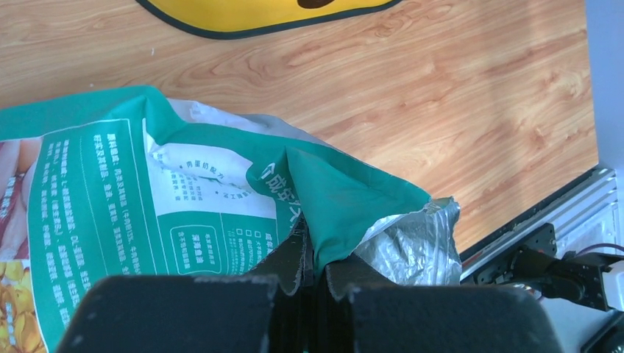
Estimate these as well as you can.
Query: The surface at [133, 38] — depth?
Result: The camera is 304 mm from the surface at [133, 38].
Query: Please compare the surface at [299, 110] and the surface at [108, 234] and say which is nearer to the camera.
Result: It's the surface at [108, 234].
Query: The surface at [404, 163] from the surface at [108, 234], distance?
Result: They're about 360 mm apart.
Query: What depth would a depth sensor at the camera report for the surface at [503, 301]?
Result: Roughly 33 mm from the viewpoint.
